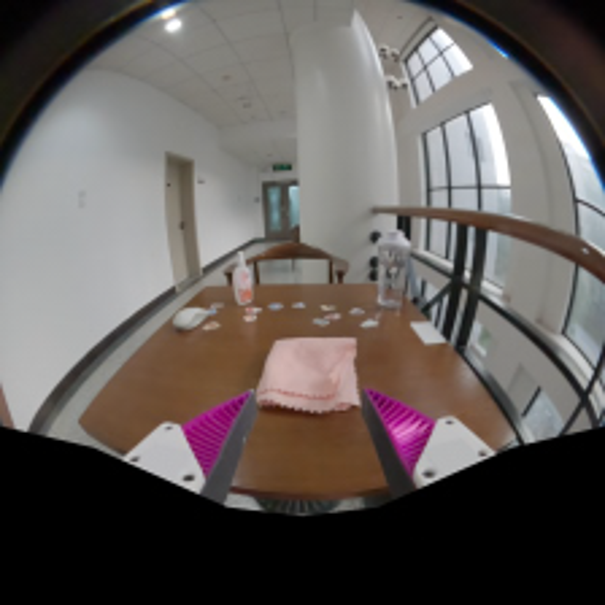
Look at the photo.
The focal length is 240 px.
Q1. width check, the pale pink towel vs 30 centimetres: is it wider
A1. no

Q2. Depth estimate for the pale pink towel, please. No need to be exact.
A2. The pale pink towel appears at a camera distance of 37 centimetres.

